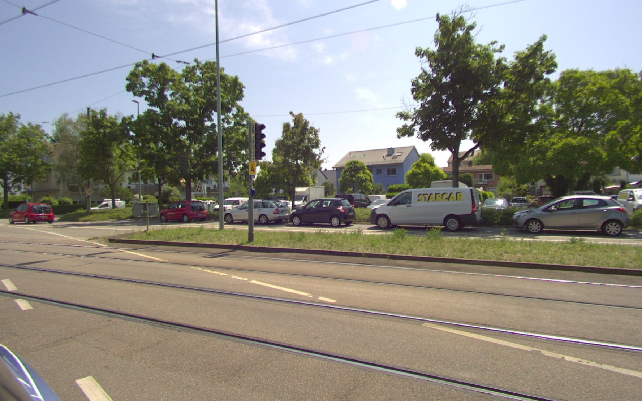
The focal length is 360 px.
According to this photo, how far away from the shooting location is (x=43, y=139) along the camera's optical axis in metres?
42.9

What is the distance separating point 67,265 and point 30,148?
44.1 metres

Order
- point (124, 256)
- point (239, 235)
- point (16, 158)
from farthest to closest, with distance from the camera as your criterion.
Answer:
point (16, 158), point (239, 235), point (124, 256)

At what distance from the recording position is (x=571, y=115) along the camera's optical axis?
3409 cm

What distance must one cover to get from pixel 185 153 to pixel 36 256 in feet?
61.4

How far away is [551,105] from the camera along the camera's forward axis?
119ft

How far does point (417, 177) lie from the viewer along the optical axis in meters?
42.7

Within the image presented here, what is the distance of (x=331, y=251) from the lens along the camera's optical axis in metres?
9.25

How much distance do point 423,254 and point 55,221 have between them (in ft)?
89.4

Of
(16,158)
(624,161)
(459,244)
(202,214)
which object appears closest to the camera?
(459,244)

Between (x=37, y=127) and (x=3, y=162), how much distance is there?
8.75m

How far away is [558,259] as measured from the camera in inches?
290

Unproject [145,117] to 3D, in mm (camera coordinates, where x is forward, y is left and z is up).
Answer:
(24899, 12341, 5648)

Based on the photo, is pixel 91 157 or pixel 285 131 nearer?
pixel 285 131

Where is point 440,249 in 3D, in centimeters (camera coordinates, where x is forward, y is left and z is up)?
(870, -286, -114)

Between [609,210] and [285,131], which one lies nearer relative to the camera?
[609,210]

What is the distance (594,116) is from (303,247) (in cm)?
3439

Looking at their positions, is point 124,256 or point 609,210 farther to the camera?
point 609,210

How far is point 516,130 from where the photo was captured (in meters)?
18.1

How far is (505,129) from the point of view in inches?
679

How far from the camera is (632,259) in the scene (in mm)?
7176

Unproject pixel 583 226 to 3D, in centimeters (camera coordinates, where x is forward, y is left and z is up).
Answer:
(1389, -992, -95)

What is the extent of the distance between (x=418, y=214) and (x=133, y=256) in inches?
465
